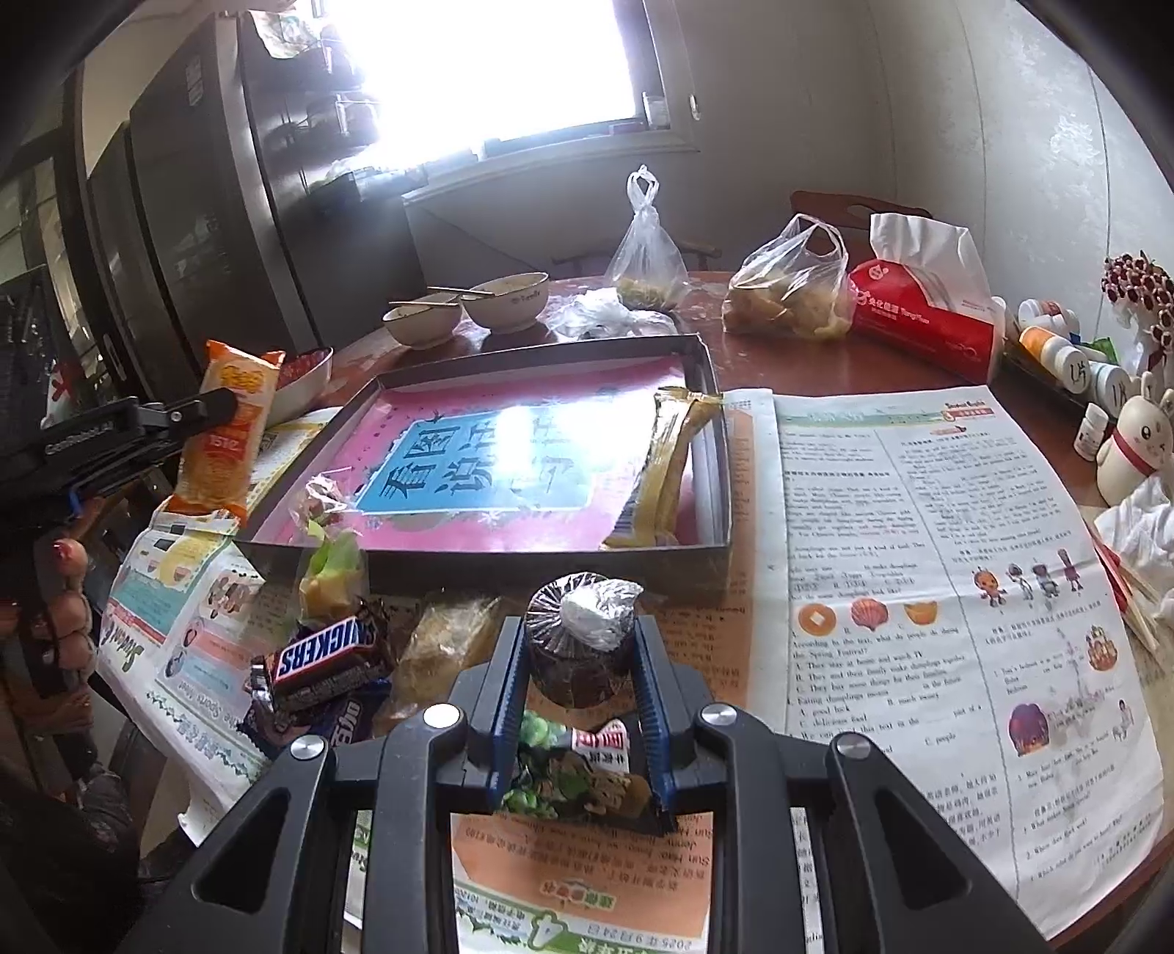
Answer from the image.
If you cut the photo in half but wanted to keep the yellow packet at pixel (218, 459), which half would you keep, left or right?
[A] right
[B] left
Answer:
B
To guard the yellow packet at pixel (218, 459) against a sideways collision with the foil-wrapped round snack, on which side of the yellow packet at pixel (218, 459) should a bumper go, right or left?
[A] left
[B] right
Answer:
B
If this photo were converted to a disparity image with closer points shown lighter, which would be lighter, the yellow packet at pixel (218, 459) or the foil-wrapped round snack?
[A] the foil-wrapped round snack
[B] the yellow packet
Answer:
A
First claim: the yellow packet at pixel (218, 459) is not nearer the camera than the foil-wrapped round snack. Second claim: the foil-wrapped round snack is not nearer the camera than the yellow packet at pixel (218, 459). Which is accurate, the second claim or the first claim?
[A] the second claim
[B] the first claim
Answer:
B
